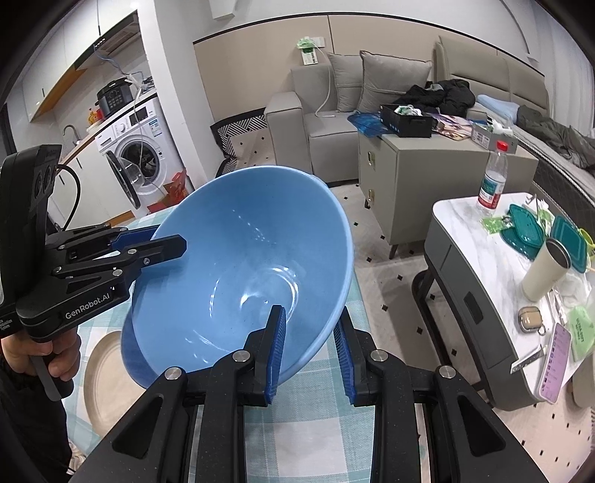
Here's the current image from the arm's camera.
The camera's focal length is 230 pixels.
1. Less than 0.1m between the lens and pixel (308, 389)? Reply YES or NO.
NO
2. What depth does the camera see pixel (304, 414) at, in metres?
0.21m
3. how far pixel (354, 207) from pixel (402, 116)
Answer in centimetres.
63cm
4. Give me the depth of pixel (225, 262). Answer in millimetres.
197mm
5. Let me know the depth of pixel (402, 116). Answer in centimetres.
52cm
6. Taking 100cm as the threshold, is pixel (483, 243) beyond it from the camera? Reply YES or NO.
NO
